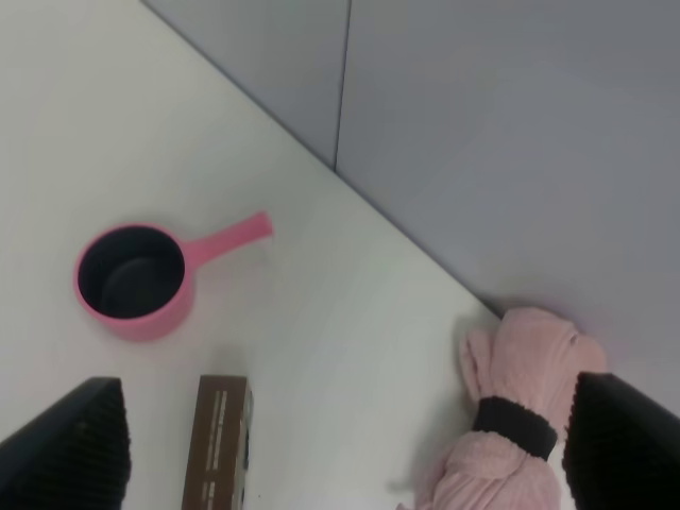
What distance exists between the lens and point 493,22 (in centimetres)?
36.9

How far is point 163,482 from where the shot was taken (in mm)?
493

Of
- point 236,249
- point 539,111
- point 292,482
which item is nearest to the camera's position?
point 539,111

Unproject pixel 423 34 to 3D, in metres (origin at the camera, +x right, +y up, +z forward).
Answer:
(0.056, 0.146, 0.420)

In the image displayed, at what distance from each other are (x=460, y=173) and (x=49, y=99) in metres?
0.437

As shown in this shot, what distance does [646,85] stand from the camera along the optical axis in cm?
32.2

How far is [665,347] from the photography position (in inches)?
17.40

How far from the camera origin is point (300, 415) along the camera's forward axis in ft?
1.731

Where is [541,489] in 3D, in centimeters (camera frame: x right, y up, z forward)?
(13.9, -15.7, 44.0)

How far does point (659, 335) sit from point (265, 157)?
39.2 cm

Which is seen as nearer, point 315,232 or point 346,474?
point 346,474

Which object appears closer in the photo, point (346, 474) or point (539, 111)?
point (539, 111)

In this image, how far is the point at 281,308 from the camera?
0.572 metres

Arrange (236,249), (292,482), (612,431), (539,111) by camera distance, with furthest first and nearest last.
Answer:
(236,249)
(292,482)
(539,111)
(612,431)

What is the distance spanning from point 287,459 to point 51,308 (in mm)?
241

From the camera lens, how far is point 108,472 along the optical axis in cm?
10.8

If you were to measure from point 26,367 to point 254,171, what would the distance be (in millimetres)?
270

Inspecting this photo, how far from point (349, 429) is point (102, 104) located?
0.414m

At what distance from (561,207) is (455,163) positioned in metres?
0.091

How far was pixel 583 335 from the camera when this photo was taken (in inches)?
19.70

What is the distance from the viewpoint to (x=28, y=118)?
649 millimetres

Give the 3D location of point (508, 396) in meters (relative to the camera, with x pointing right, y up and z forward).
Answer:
(0.127, -0.102, 0.478)

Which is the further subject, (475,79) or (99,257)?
(99,257)
